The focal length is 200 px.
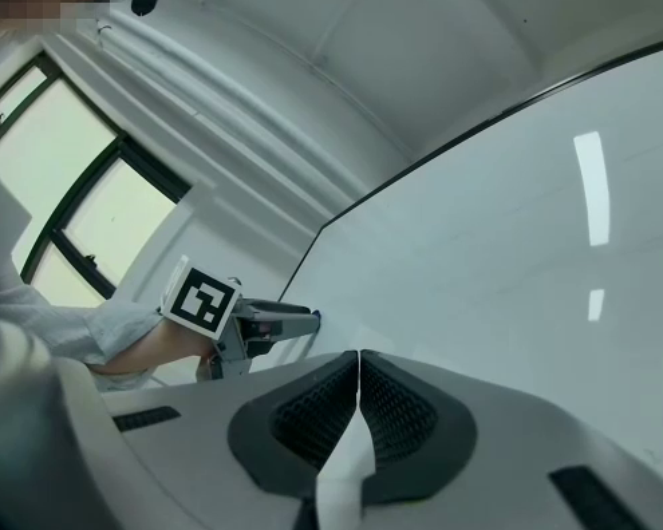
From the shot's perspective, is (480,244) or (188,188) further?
(188,188)

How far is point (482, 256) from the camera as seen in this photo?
0.425 ft

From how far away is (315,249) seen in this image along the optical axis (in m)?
0.62

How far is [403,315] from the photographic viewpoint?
17.2cm

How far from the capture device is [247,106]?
0.73m

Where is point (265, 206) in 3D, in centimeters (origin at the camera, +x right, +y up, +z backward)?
(-41.8, 35.9, -123.7)

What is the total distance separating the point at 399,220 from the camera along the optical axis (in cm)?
27.5

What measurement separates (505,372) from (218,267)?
126.3 centimetres

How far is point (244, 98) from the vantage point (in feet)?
2.32

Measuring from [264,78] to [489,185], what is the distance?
1.83 meters

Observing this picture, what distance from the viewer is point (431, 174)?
0.886 ft

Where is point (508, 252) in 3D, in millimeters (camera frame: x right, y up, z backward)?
(123, 7, -111)

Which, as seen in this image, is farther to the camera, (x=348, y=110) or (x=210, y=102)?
(x=348, y=110)

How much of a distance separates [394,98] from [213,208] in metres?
1.67

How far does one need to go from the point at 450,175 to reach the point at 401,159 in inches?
70.15

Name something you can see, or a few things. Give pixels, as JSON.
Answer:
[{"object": "whiteboard", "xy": [603, 252]}, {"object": "window", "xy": [82, 225]}]

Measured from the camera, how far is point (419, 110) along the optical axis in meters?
1.38

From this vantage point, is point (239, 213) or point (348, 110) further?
point (348, 110)
